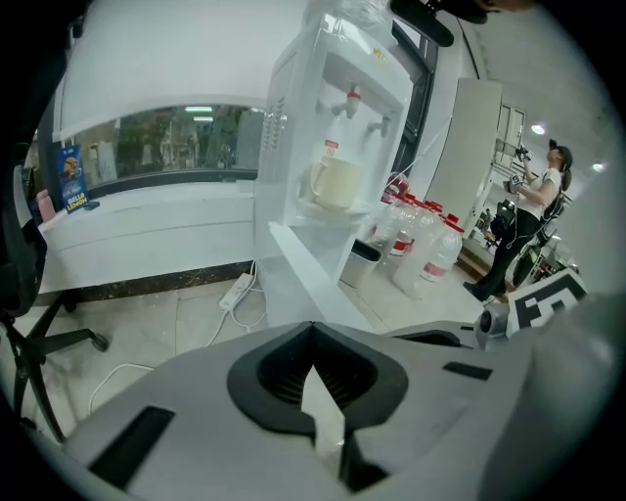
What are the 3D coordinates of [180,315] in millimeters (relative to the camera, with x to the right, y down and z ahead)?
(-505, 243, 428)

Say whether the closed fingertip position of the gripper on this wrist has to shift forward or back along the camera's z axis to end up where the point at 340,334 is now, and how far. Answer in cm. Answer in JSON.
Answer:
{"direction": "back", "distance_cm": 2.4}

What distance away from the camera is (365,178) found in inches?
14.56

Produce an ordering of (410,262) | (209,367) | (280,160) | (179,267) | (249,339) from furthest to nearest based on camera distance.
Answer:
1. (410,262)
2. (179,267)
3. (280,160)
4. (249,339)
5. (209,367)

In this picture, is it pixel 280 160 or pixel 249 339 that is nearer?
pixel 249 339

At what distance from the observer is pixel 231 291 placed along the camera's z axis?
0.54 meters

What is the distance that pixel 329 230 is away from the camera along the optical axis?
57.1 centimetres

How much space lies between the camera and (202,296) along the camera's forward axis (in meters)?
0.53

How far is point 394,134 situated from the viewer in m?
0.30

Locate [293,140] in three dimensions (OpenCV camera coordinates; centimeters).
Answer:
(-3.1, -18.6, 21.2)

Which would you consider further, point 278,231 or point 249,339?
point 278,231

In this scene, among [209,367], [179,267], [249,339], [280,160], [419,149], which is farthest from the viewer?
[419,149]

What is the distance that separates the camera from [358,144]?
0.985 ft

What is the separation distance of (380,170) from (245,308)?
65.8 centimetres

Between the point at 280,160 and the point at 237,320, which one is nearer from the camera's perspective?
the point at 280,160

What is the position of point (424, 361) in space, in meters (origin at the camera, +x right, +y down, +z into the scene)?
(0.047, 0.046, 0.045)

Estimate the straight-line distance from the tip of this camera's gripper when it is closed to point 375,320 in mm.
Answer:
640

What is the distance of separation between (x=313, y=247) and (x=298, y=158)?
46.5 cm

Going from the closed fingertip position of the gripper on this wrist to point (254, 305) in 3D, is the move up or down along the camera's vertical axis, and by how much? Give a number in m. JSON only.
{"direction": "down", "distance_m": 0.162}

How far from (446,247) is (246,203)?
3.061 feet

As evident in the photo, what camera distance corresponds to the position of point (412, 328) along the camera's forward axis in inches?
5.56

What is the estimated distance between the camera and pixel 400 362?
0.05 metres

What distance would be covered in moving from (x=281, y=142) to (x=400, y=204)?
834 millimetres

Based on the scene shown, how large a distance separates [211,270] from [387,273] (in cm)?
101.5

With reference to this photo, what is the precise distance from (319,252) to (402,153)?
4.685 feet

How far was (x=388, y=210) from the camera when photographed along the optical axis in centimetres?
91.1

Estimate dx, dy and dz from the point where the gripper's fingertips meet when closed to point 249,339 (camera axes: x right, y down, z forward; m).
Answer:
(-0.046, -0.001, -0.033)
